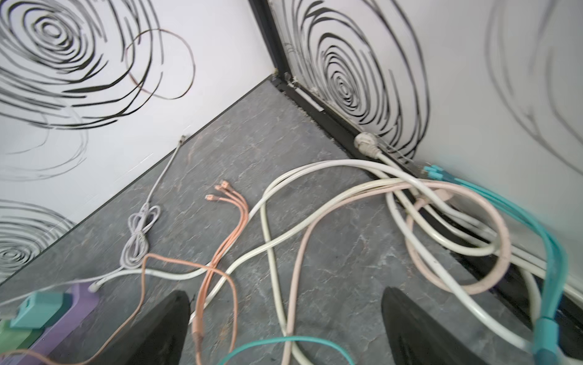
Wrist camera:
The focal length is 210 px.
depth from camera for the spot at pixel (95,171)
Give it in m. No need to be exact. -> about 0.45 meters
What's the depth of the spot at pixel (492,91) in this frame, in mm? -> about 158 millimeters
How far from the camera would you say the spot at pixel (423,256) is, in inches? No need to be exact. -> about 7 inches
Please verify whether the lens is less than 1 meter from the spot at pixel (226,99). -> yes
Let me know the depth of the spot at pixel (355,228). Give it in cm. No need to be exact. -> about 25 centimeters
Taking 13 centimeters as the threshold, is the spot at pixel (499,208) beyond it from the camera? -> yes
